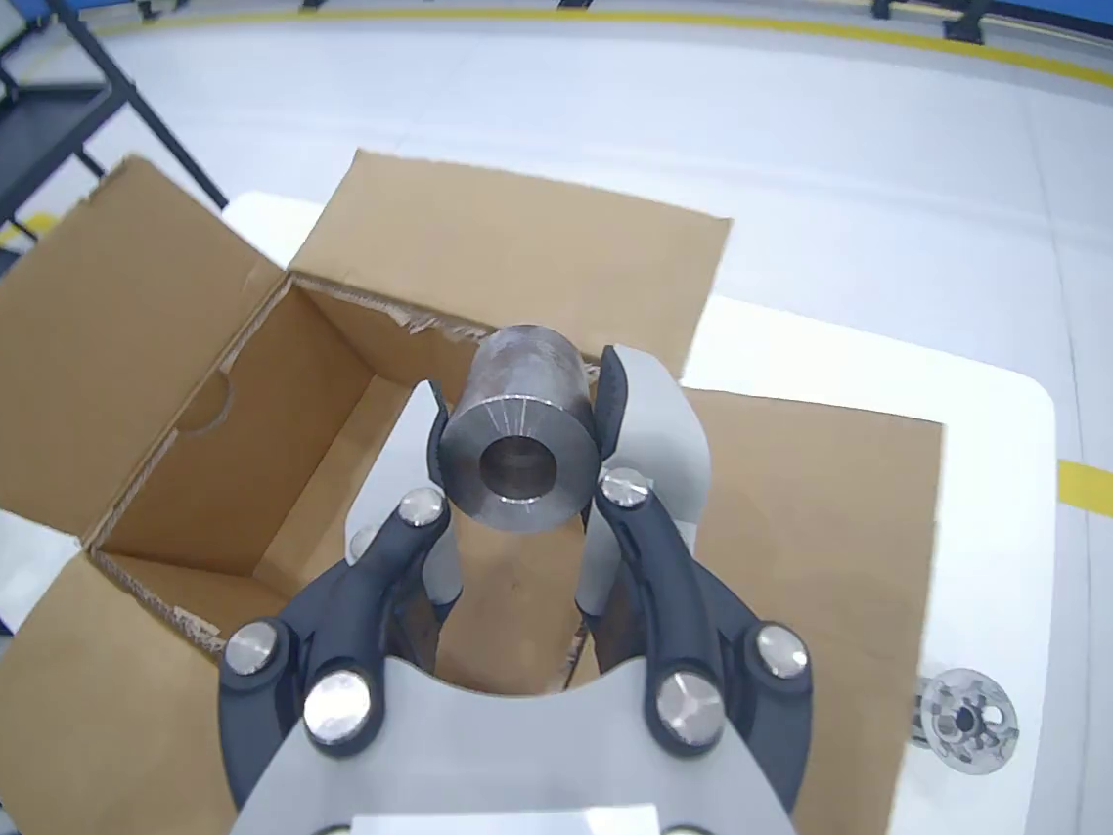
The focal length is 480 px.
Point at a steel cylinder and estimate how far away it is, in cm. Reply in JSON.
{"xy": [522, 454], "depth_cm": 11.0}
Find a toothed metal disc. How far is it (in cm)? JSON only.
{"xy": [967, 721], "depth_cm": 25.1}
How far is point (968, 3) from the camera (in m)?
1.524
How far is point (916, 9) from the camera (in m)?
1.623
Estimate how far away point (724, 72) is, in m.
1.668
